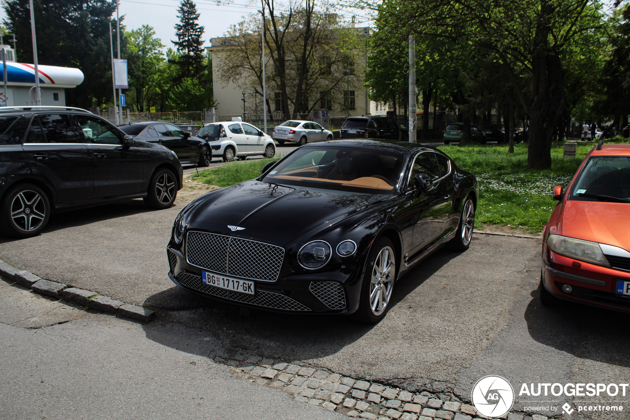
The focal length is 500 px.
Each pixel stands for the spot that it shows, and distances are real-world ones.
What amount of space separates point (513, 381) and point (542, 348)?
0.64 metres

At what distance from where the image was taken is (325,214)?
4.26 metres

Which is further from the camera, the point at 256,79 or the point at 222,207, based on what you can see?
the point at 256,79

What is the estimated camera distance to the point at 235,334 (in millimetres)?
4059

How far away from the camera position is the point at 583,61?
2833 cm

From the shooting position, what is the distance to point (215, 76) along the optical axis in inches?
2847

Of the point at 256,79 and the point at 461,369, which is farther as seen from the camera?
the point at 256,79

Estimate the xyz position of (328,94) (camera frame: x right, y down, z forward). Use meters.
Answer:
(1.61, -13.50, 58.50)

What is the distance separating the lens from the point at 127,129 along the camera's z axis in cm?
1525

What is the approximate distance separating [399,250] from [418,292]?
2.31ft

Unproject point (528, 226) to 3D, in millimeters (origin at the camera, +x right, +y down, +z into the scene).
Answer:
(3464, 265, 8086)

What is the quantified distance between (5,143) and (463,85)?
115 feet

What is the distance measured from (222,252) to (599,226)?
321 centimetres

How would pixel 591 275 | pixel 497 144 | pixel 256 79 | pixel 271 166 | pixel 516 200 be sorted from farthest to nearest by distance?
pixel 256 79
pixel 497 144
pixel 516 200
pixel 271 166
pixel 591 275

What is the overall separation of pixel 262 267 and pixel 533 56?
12.3 metres

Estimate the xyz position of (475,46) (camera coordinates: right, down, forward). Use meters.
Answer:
(4.42, -4.50, 13.76)

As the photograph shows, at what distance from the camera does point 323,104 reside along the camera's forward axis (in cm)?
6388

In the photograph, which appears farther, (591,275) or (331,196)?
(331,196)

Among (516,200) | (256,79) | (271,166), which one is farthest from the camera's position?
(256,79)

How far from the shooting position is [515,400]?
314 centimetres

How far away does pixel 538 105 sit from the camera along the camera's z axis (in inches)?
541

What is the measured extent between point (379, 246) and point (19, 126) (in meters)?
5.66

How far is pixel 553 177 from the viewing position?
13.0 metres
